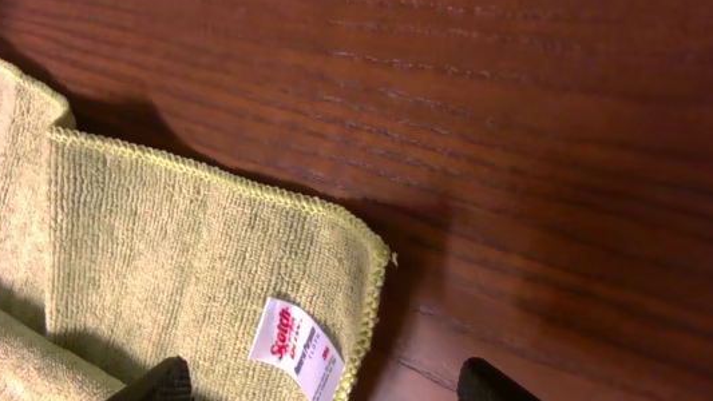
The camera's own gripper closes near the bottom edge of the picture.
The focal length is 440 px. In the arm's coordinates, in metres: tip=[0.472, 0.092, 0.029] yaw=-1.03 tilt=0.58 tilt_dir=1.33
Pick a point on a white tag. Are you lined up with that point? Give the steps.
White tag: pixel (292, 346)
Spot straight below the gripper: (352, 364)
Offset right in the picture ≈ -0.028 m
Offset up in the picture ≈ -0.003 m
Picture right, in the arm's axes = (cos(yaw), sin(yaw)) = (cos(-1.03), sin(-1.03)) = (0.515, -0.857)
Picture up, in the arm's axes = (-sin(yaw), cos(yaw)) = (0.857, 0.515)
Move = offset right * picture right + offset up * picture up = -0.028 * (0.515, -0.857) + (-0.003) * (0.857, 0.515) = (-0.017, 0.022) m
Goal = tip + move = (0.472, 0.092) + (-0.017, 0.022) = (0.455, 0.114) m
Distance to move = sqrt((-0.017)^2 + 0.022^2) = 0.028 m
Lined up (within 0.02 m)? 0.028 >= 0.02, so no
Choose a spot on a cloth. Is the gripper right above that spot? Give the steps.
Cloth: pixel (87, 239)
Spot straight below the gripper: (352, 364)
Offset right in the picture ≈ -0.120 m
Offset up in the picture ≈ 0.030 m
Picture right, in the arm's axes = (cos(yaw), sin(yaw)) = (cos(-1.03), sin(-1.03)) = (0.515, -0.857)
Picture up, in the arm's axes = (-sin(yaw), cos(yaw)) = (0.857, 0.515)
Move = offset right * picture right + offset up * picture up = -0.120 * (0.515, -0.857) + 0.030 * (0.857, 0.515) = (-0.036, 0.118) m
Goal = tip + move = (0.472, 0.092) + (-0.036, 0.118) = (0.436, 0.210) m
Distance to move = sqrt((-0.036)^2 + 0.118^2) = 0.123 m
Lined up (within 0.02 m)? 0.123 >= 0.02, so no
